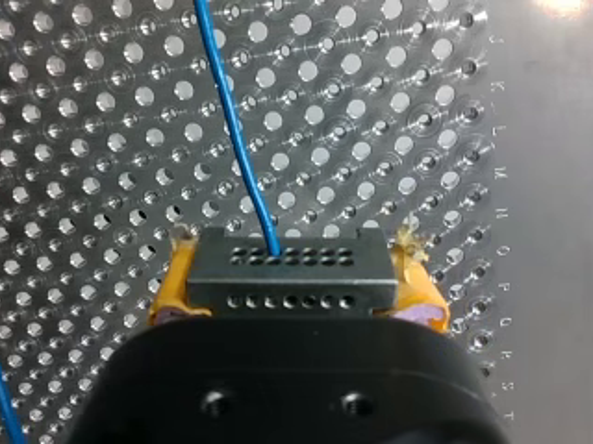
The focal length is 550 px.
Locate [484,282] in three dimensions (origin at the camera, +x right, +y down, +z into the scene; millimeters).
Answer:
(97, 31, 287)

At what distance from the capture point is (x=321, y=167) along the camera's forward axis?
27.4cm

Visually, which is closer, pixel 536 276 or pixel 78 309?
pixel 536 276

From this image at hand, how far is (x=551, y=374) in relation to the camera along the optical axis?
301 millimetres

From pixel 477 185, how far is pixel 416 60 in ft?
0.220

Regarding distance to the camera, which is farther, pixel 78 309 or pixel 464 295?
pixel 78 309

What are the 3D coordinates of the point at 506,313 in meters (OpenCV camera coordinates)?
(0.110, 0.048, 0.292)

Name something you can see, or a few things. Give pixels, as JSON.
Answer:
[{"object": "blue cable", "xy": [236, 139]}, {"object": "dark connector", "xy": [288, 272]}]

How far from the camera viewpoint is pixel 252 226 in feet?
0.950

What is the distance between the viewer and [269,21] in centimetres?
25.3

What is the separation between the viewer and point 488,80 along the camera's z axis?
0.253 meters

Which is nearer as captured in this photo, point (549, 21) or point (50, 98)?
point (549, 21)

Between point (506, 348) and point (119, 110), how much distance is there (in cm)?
23.6

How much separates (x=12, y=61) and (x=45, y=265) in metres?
0.111

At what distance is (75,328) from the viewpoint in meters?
0.322

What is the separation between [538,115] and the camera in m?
0.256

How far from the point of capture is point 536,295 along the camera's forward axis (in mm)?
287

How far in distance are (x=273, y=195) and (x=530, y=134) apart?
0.125m
